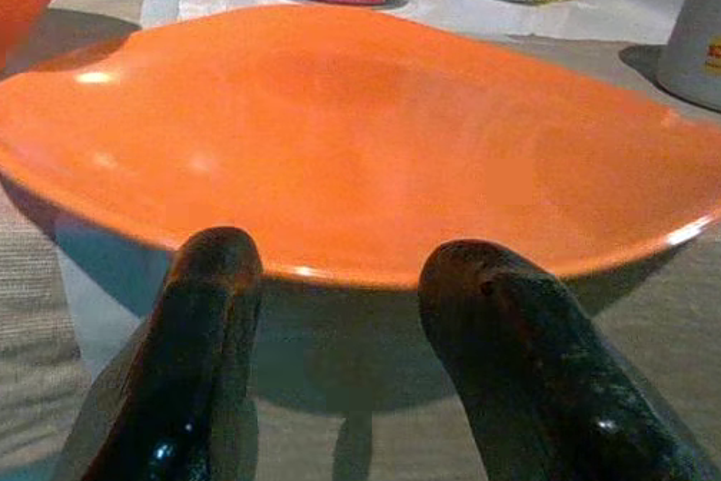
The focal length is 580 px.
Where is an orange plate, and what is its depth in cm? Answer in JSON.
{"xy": [362, 138], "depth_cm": 20.7}
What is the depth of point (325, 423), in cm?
19.9
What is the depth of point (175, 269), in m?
0.082
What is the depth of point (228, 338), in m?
0.069
